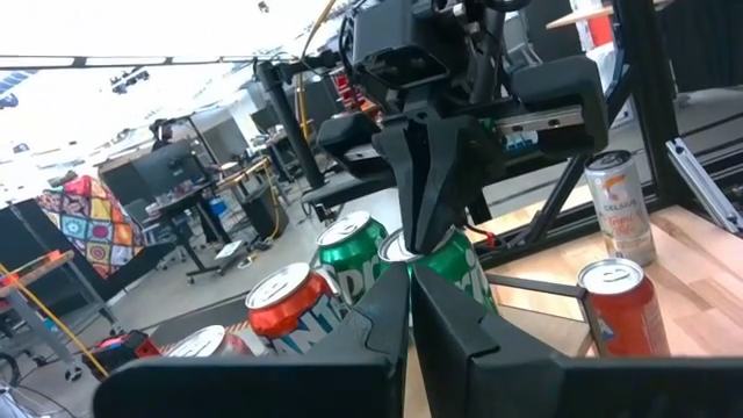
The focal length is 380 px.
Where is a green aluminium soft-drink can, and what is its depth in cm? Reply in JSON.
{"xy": [350, 242], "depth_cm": 31.0}
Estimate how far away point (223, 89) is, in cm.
498.0
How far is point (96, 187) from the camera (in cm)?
488.1
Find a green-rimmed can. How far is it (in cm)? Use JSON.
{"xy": [453, 261], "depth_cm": 21.7}
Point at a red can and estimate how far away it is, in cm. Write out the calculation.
Position in the image: (293, 302)
Edges: (259, 336), (327, 283)
Size in pixels = sqrt((327 - 259)^2 + (336 - 283)^2) = 86 px
Physical size: about 6.0 cm
Distance = focal length * physical size / size in pixels = 380 * 6.0 / 86 = 26.5 cm
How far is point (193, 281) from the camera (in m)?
4.093
